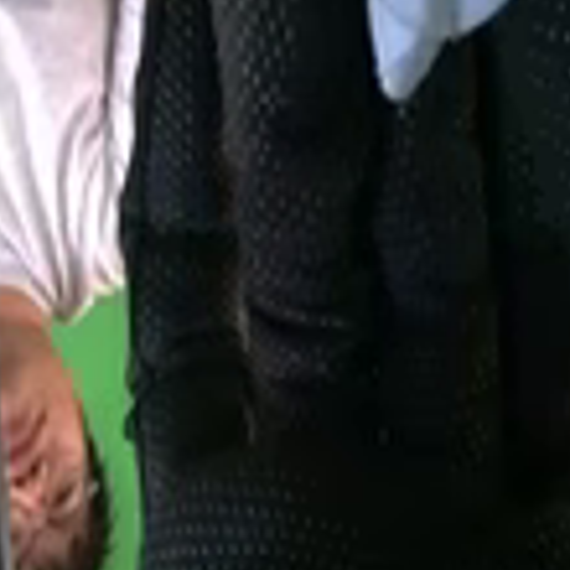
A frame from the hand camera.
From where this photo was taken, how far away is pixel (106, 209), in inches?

30.1 inches

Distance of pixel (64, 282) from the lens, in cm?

75.8 centimeters

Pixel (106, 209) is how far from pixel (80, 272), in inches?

2.1 inches

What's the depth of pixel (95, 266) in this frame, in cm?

77.6 centimeters

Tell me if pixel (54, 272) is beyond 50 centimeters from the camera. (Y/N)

Y

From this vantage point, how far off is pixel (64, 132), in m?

0.718 meters

